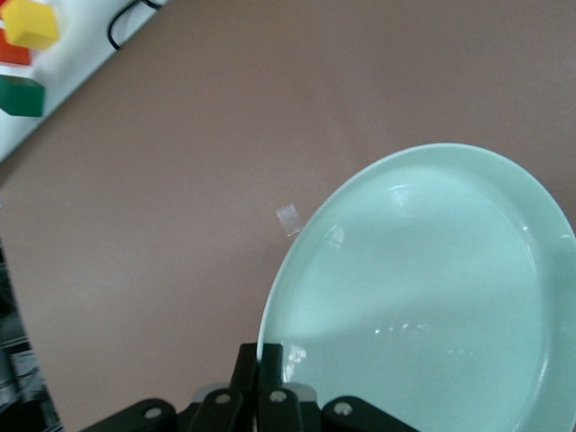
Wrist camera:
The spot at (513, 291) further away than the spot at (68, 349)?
Nope

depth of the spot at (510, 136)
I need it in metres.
Approx. 0.293 meters

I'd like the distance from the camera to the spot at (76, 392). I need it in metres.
Approx. 0.716 meters

